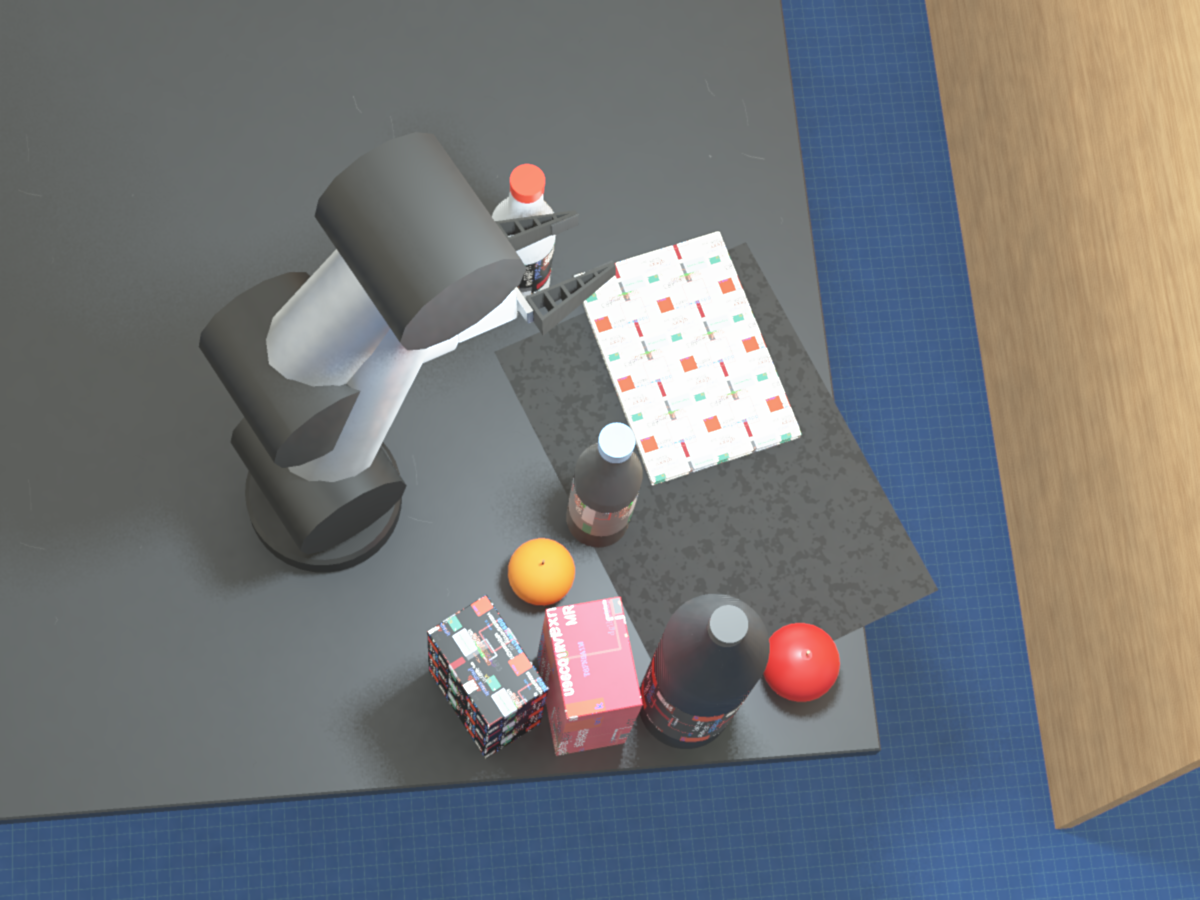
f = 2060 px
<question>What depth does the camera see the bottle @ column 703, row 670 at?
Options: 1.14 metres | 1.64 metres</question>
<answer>1.64 metres</answer>
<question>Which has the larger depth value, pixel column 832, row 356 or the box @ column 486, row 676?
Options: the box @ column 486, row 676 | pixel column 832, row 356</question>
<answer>pixel column 832, row 356</answer>
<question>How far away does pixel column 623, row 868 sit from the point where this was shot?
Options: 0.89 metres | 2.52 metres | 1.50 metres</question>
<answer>2.52 metres</answer>
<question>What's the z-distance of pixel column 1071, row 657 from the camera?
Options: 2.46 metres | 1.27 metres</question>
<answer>2.46 metres</answer>
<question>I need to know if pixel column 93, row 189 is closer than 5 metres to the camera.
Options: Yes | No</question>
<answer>Yes</answer>
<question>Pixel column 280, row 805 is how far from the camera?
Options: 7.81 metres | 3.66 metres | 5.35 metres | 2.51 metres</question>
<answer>2.51 metres</answer>
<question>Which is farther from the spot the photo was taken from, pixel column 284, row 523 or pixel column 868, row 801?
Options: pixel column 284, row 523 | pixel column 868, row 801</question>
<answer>pixel column 868, row 801</answer>
